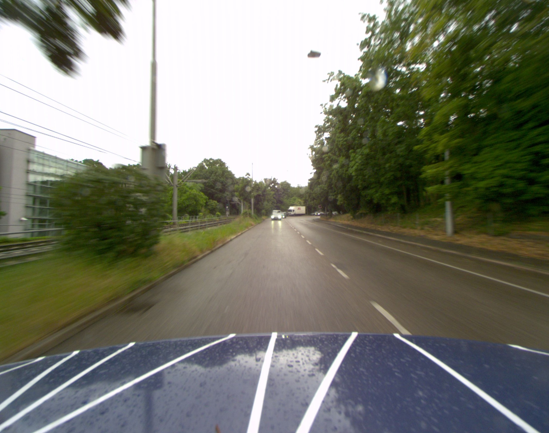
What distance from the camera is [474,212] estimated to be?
42.6 ft

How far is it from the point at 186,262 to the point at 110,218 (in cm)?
255

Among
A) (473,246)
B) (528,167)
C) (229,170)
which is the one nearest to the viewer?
(528,167)

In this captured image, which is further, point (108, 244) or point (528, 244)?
point (528, 244)

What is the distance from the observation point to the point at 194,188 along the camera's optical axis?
60951 mm

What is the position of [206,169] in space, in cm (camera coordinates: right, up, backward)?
(-2255, 1569, -7849)

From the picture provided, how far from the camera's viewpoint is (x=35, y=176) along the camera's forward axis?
29.7m

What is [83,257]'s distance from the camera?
15.6ft

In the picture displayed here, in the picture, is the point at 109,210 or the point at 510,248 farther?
the point at 510,248

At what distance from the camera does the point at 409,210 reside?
20952 millimetres

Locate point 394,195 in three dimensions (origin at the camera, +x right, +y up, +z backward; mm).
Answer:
(9141, 1647, -18077)

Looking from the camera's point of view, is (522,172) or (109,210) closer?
(109,210)

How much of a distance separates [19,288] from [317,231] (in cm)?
1802

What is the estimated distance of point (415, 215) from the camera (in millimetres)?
18010

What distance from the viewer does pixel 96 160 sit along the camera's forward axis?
237ft

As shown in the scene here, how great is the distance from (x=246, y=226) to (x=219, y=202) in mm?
47425

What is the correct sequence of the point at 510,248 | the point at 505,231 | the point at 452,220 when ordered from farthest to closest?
the point at 452,220 > the point at 505,231 > the point at 510,248

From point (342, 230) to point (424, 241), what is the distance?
31.8 feet

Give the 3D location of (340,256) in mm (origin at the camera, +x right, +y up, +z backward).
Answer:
(2449, -1488, -8826)

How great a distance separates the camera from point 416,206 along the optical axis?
785 inches

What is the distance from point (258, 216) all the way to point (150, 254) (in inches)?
1280

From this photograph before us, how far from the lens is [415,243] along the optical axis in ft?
40.9

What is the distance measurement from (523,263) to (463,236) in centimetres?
422
